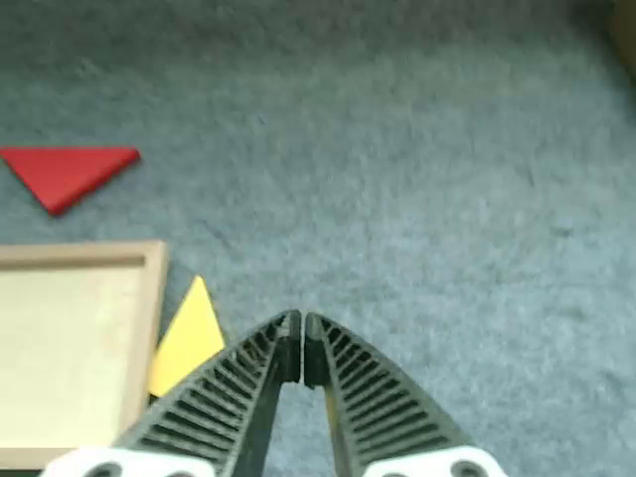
> The spot at pixel column 331, row 313 or the spot at pixel column 449, row 51, which one's closer?
The spot at pixel column 331, row 313
> What's the depth to the yellow triangle located at column 190, row 334?
255 mm
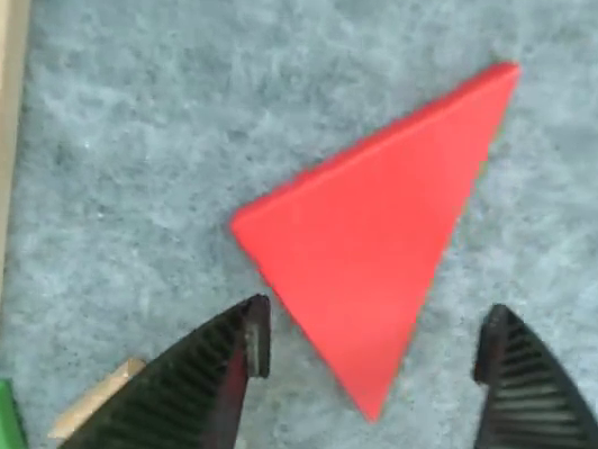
> What's the depth to the red triangle located at column 374, row 240?
116 mm
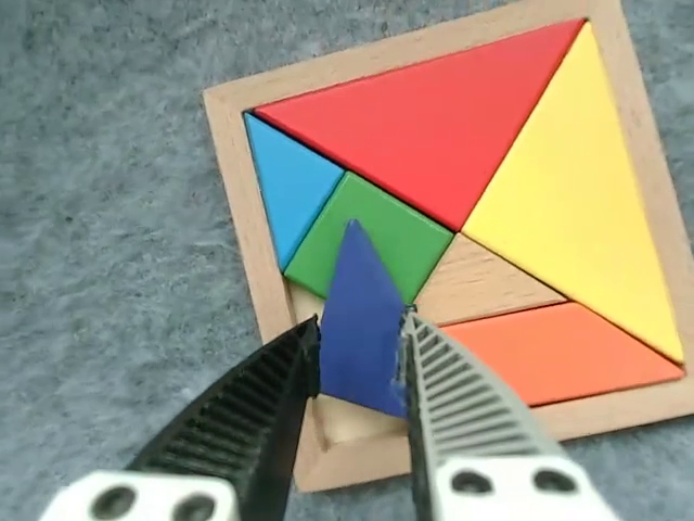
> What's the depth to the red triangle located at column 434, row 121?
137 mm
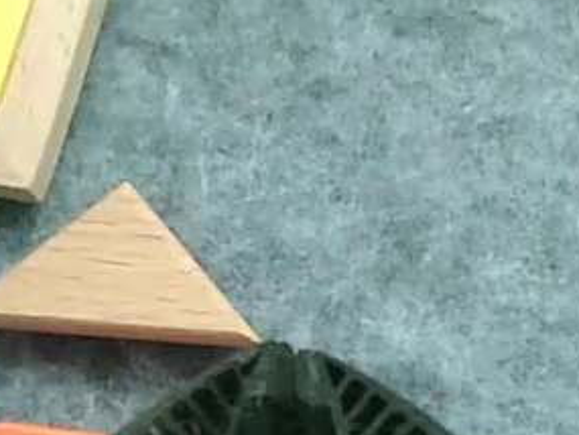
> What's the depth to the spot at pixel column 287, row 385?
118 mm
